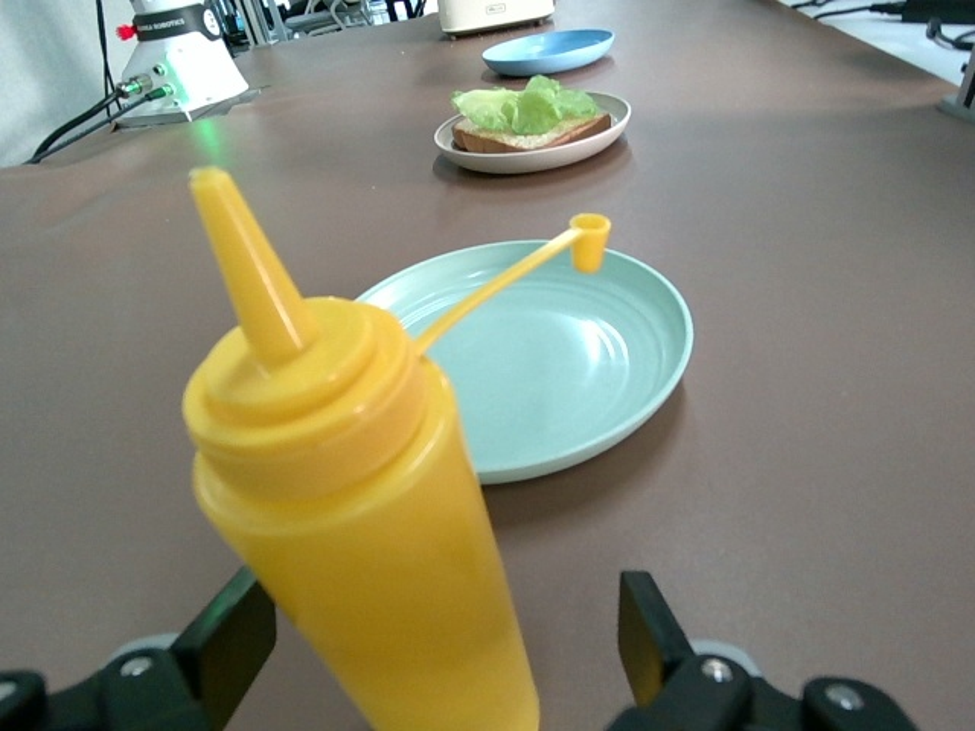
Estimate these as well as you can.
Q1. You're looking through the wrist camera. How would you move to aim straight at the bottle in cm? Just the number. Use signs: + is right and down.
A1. (-1.2, -5.2)

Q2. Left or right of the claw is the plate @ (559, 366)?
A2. right

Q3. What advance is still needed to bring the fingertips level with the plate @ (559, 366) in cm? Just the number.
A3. 15.4

